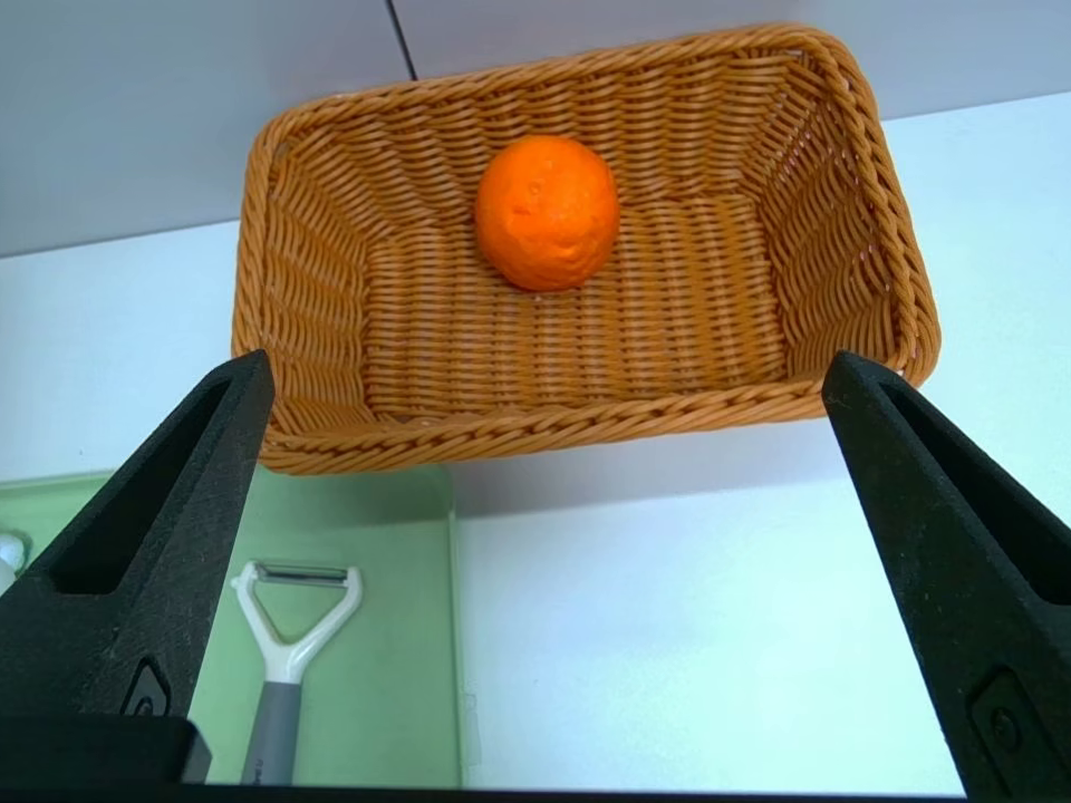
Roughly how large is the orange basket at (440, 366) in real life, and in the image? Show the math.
True size: about 29.4 cm
Opposite edges: (235, 307), (904, 202)
Size in the image = sqrt((904 - 235)^2 + (307 - 202)^2) = 677 px
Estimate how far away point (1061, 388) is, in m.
0.353
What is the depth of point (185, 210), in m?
0.462
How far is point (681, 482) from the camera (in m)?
0.365
